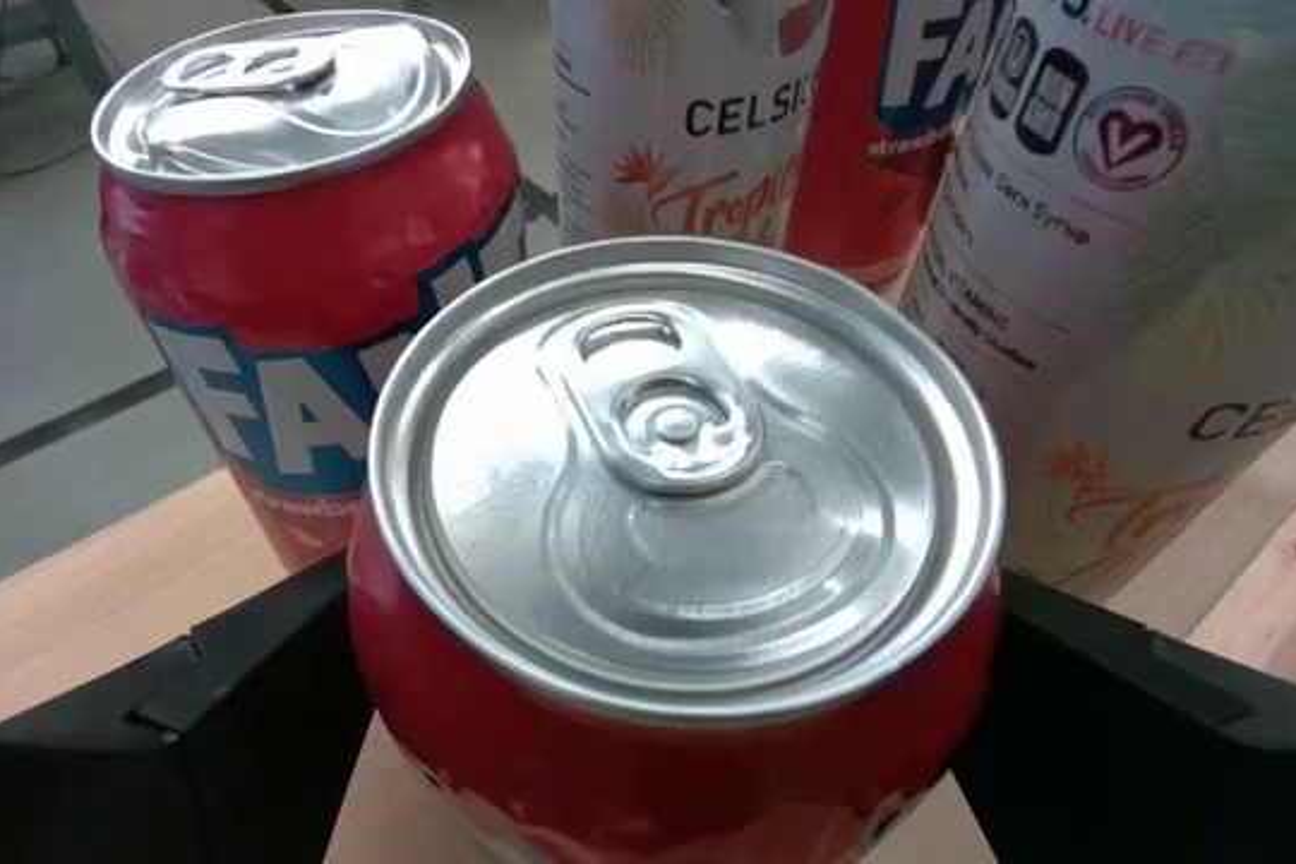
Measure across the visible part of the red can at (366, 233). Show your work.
Physical span ≈ 6.2 cm
Edge pixels: (162, 352), (513, 149)
Span in the image = √((513 - 162)² + (352 - 149)²) = 405 px
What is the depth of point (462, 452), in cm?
7.1
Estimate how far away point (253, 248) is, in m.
0.102
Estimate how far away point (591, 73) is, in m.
0.151
